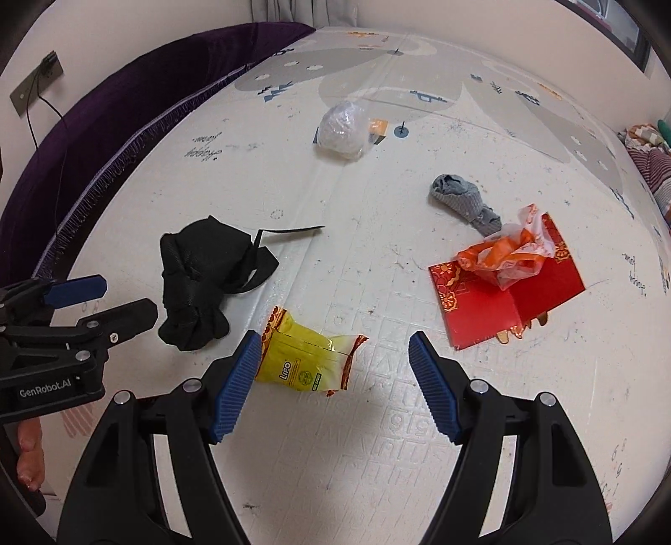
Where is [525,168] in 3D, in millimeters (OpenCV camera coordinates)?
(292, -154, 293)

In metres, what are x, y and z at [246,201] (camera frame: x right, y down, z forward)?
(-0.103, -0.079, 0.281)

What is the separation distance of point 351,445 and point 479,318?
161 millimetres

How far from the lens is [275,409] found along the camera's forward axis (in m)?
0.187

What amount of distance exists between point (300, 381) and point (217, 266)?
111mm

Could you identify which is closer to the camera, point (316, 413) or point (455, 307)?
point (316, 413)

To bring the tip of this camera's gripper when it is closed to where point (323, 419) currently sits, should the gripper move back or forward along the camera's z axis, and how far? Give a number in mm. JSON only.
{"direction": "forward", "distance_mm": 55}

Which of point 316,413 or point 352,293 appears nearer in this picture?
point 316,413

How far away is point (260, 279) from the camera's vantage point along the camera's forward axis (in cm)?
23.1

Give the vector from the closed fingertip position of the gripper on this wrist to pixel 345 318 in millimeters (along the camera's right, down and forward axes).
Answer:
(8, 6, 92)

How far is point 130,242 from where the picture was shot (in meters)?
0.271

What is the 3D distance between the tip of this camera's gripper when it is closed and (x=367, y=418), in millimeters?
103

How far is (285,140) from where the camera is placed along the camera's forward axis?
0.326 m

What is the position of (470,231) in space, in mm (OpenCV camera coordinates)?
(150, -42, 256)

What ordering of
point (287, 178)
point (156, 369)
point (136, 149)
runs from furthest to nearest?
point (136, 149) > point (287, 178) > point (156, 369)

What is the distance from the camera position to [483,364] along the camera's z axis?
0.645 ft

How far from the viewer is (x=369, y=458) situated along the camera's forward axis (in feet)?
0.550

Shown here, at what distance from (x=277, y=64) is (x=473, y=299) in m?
0.718

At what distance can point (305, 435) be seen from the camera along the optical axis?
17.8 cm

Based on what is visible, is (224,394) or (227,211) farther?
(227,211)

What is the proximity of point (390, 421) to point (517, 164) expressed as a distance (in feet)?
1.260

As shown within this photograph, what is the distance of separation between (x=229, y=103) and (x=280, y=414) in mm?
538

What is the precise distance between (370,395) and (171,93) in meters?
0.670

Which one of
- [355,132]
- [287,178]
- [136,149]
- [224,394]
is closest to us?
[224,394]

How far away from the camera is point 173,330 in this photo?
0.569 ft

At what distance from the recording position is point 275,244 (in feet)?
0.832

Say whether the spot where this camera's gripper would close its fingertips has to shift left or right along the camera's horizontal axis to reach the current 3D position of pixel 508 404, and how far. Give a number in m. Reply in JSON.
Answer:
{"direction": "right", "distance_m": 0.058}
